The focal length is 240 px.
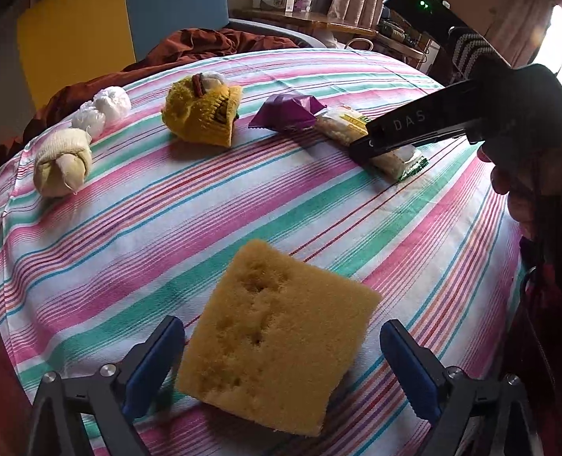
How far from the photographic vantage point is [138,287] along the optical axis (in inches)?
4.46

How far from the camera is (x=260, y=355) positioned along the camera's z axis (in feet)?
0.260

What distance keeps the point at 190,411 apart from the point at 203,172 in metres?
0.151

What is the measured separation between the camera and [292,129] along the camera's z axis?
0.211m

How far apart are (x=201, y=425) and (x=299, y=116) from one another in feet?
0.692

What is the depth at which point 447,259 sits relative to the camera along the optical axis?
14.8cm

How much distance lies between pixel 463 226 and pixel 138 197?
263 millimetres

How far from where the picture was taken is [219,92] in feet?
0.562

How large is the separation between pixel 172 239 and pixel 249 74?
272mm

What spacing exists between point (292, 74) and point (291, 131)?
0.167 m

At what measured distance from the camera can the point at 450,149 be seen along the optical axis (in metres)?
0.250

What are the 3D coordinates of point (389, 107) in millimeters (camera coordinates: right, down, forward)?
(151, -173, 287)

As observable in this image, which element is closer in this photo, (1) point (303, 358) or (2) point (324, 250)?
(1) point (303, 358)

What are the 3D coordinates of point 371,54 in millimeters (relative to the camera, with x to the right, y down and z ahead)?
(239, -475, 495)

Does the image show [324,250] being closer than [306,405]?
No

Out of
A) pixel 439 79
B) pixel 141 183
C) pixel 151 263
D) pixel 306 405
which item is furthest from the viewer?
pixel 439 79

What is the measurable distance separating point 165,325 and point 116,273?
55mm

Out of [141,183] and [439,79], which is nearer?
[141,183]

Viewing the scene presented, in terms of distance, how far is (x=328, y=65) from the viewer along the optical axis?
0.355 meters

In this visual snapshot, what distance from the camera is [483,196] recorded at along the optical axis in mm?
206

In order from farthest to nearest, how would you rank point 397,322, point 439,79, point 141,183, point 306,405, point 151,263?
point 439,79
point 141,183
point 151,263
point 397,322
point 306,405

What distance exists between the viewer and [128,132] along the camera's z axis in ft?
0.630

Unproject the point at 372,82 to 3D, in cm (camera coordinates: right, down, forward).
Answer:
(15.5, -25.6, 34.2)
